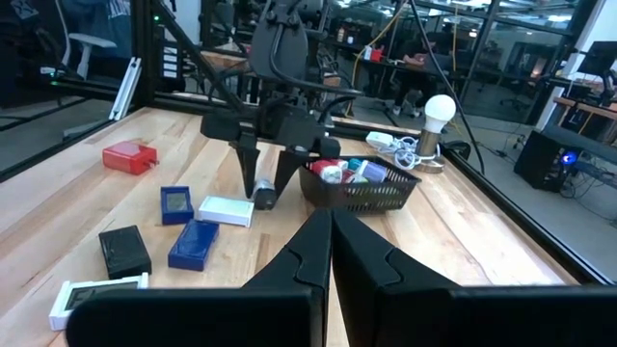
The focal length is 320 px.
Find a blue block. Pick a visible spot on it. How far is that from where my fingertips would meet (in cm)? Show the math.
Where the fingertips would meet: at (338, 227), depth ~ 10.9 cm
Blue block: at (187, 255), depth ~ 29.9 cm
Forward = object depth - fingertip depth = 29.9 - 10.9 = 19.0 cm
Right of the fingertips ~ -12.6 cm
Down from the fingertips ~ 6.0 cm
Straight-line distance = sqrt(forward**2 + right**2 + down**2) = sqrt(19.0**2 + (-12.6)**2 + 6.0**2) = 23.6 cm
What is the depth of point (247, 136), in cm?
38.2
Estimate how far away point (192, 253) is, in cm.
30.3
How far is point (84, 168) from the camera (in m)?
0.438
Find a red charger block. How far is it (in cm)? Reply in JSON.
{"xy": [129, 157], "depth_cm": 43.7}
